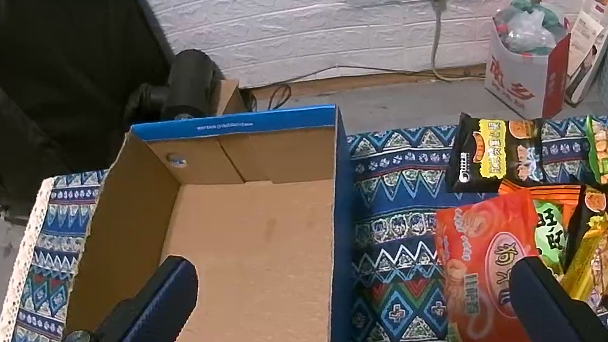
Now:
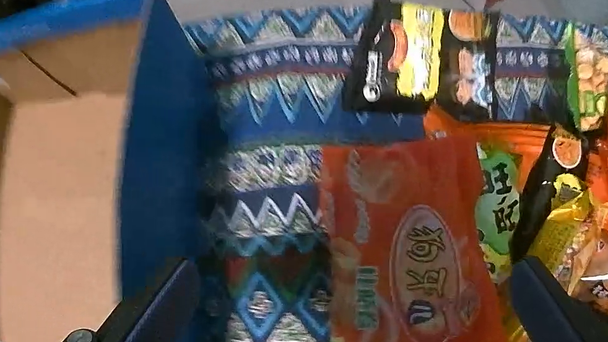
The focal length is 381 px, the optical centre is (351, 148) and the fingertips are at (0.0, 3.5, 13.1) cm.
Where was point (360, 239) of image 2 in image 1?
[465, 258]
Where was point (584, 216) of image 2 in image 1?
[604, 230]
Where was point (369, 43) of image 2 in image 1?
[460, 147]
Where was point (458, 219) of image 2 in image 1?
[525, 239]
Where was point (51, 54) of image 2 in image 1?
[239, 146]
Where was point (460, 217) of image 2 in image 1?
[526, 238]
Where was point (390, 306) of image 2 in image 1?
[488, 296]
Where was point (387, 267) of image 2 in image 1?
[483, 272]
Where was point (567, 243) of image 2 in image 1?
[595, 247]
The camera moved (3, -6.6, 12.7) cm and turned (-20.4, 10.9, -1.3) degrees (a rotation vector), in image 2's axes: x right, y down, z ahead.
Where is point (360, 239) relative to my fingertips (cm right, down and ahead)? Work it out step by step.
In image 1: (465, 258)
Lens distortion: too large to triangulate
Depth ≈ 19.7 cm
Right of the camera = (x - centre x) × depth / focal length = (360 - 351) × 19.7 / 381 = 0.5 cm
Down from the camera = (y - centre y) × depth / focal length = (239 - 148) × 19.7 / 381 = 4.7 cm
From the fingertips = (right, down, depth) - fingertips = (0.5, 4.7, 19.7) - (0.0, 3.5, 13.1) = (0.5, 1.2, 6.6) cm
Would closing now pinch that exact spot? no
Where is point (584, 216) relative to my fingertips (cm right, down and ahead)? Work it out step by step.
In image 1: (604, 230)
Lens distortion: too large to triangulate
Depth ≈ 17.7 cm
Right of the camera ≈ 12.7 cm
Down from the camera ≈ 3.7 cm
From the fingertips = (right, down, depth) - fingertips = (12.7, 3.7, 17.7) - (0.0, 3.5, 13.1) = (12.7, 0.2, 4.6) cm
Would closing now pinch that exact spot? no
